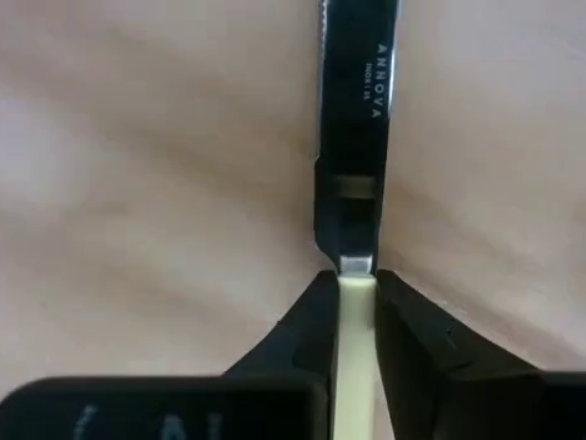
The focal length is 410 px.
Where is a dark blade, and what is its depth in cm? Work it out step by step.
Position in the image: (358, 24)
Edges: (321, 134), (387, 136)
Apparent size = sqrt((387 - 321)^2 + (136 - 134)^2) = 66 px
True size: about 1.4 cm
Depth = focal length * true size / apparent size = 410 * 1.4 / 66 = 8.7 cm
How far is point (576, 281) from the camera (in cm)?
11.0
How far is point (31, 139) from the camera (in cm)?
10.7
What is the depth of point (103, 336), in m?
0.14
